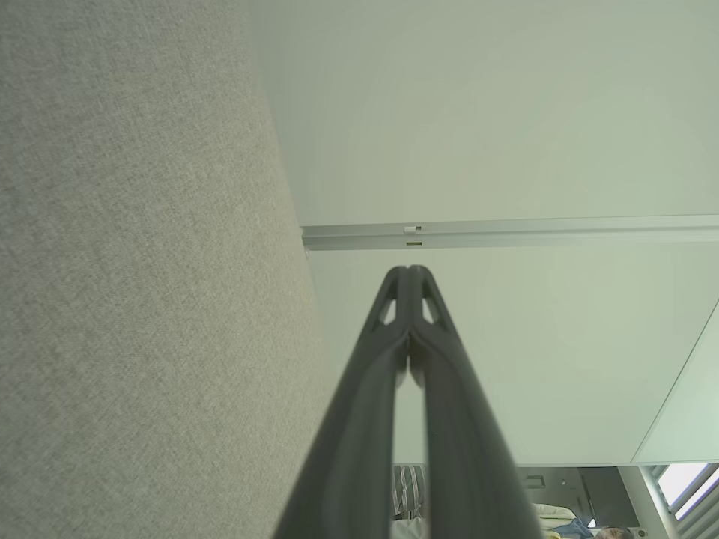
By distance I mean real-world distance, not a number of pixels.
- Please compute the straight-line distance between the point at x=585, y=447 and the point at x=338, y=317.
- 0.817 metres
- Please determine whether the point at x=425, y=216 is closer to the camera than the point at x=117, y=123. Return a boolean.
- False
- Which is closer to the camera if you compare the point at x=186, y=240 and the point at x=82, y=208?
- The point at x=82, y=208
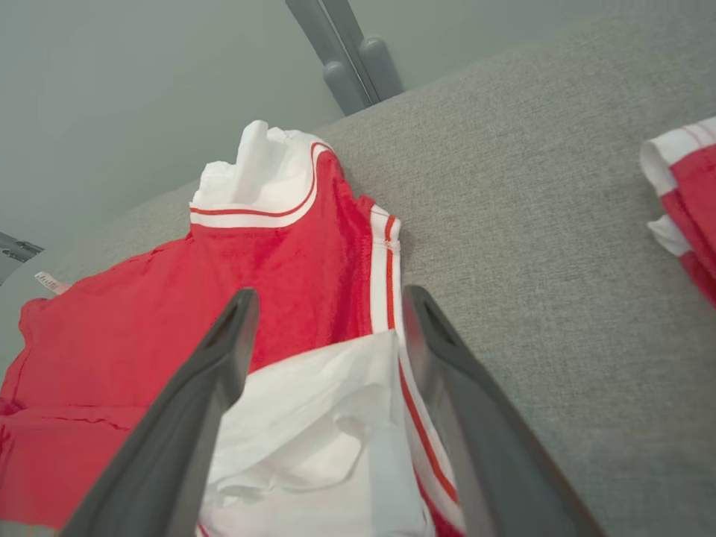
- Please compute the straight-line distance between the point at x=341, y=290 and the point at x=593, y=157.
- 0.142 metres
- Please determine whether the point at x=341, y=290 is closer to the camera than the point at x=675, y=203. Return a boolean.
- False
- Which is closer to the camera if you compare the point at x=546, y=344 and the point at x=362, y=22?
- The point at x=546, y=344
